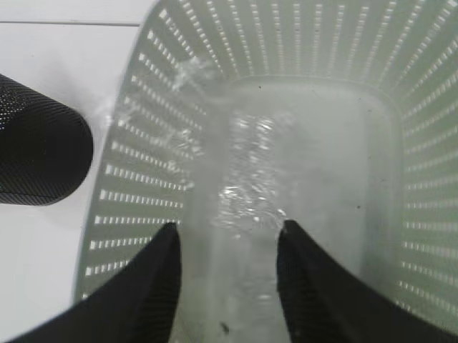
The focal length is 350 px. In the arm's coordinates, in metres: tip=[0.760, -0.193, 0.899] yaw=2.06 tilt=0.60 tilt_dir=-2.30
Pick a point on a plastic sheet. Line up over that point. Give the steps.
Plastic sheet: pixel (246, 185)
Going straight down, the gripper lands at: (262, 219)
Offset right in the image ≈ -0.010 m
Offset up in the image ≈ 0.021 m
Image right, in the arm's axes = (cos(yaw), sin(yaw)) = (cos(2.06), sin(2.06)) = (-0.470, 0.883)
Image up, in the arm's axes = (-sin(yaw), cos(yaw)) = (-0.883, -0.470)
Move = offset right * image right + offset up * image up = -0.010 * (-0.470, 0.883) + 0.021 * (-0.883, -0.470) = (-0.014, -0.019) m
Target = tip + move = (0.760, -0.193) + (-0.014, -0.019) = (0.746, -0.212) m
Length of the move = sqrt((-0.014)^2 + (-0.019)^2) = 0.024 m
Lined up already (within 0.02 m)? 0.024 >= 0.02, so no
